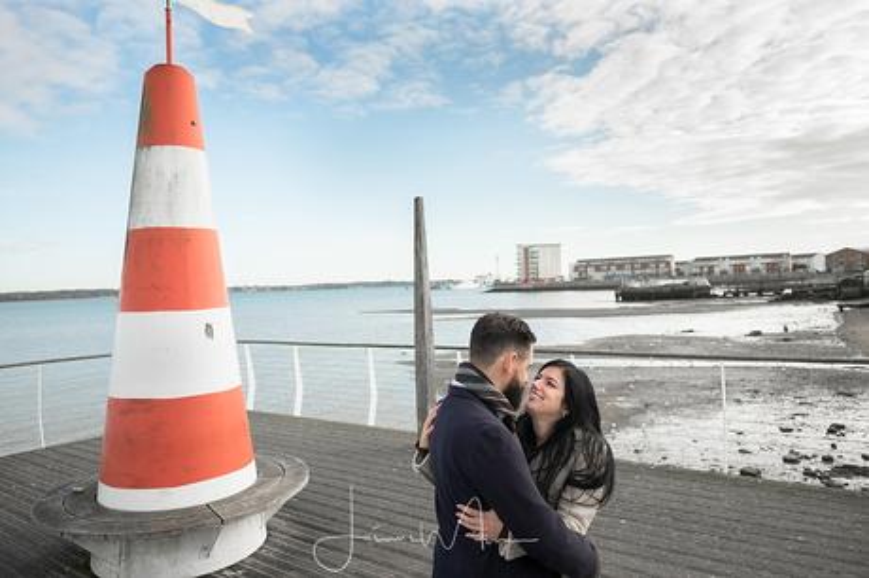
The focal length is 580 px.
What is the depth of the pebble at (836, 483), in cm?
593.9
